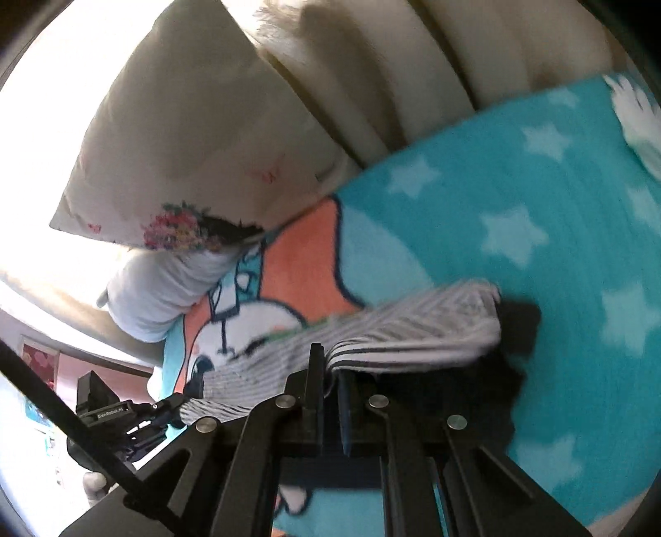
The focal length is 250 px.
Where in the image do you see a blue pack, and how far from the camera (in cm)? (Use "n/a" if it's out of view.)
n/a

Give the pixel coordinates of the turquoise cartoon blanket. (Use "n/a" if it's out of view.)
(537, 198)

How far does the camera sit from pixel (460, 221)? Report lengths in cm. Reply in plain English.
Roughly 19.3 cm.

